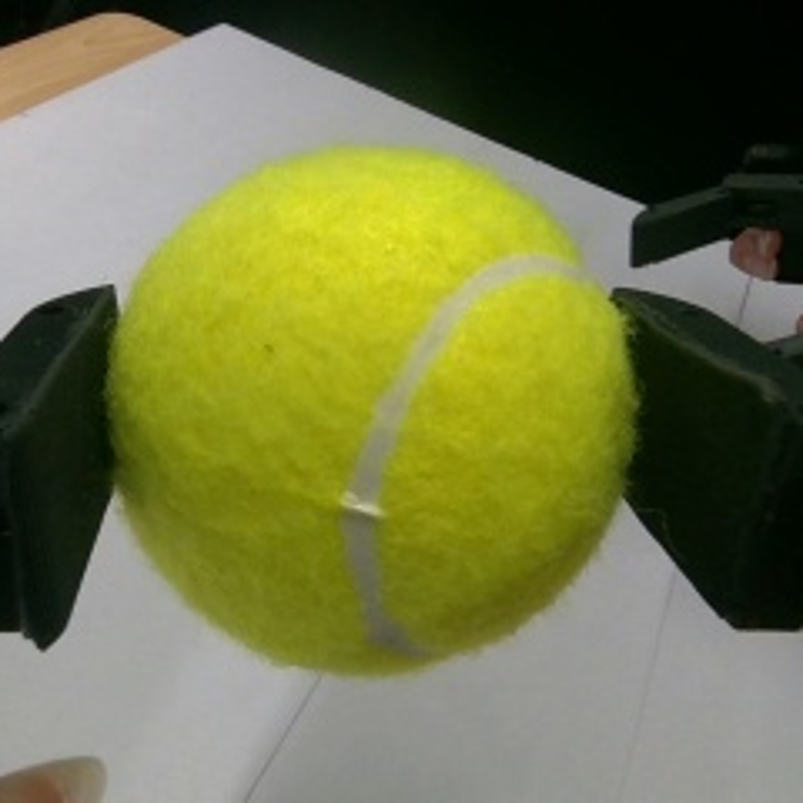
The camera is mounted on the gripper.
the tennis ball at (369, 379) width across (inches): 2.5
